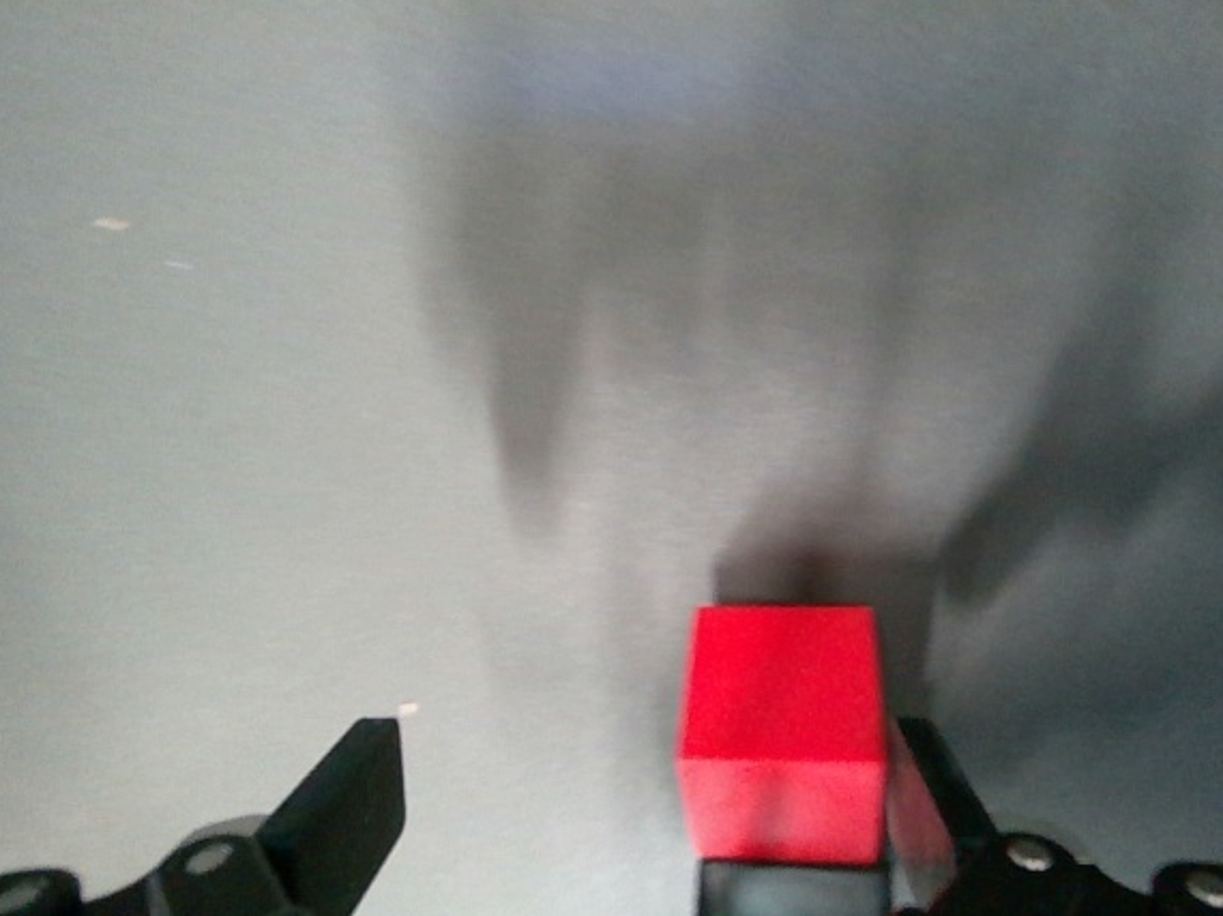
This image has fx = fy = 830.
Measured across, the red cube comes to 3.5 centimetres.
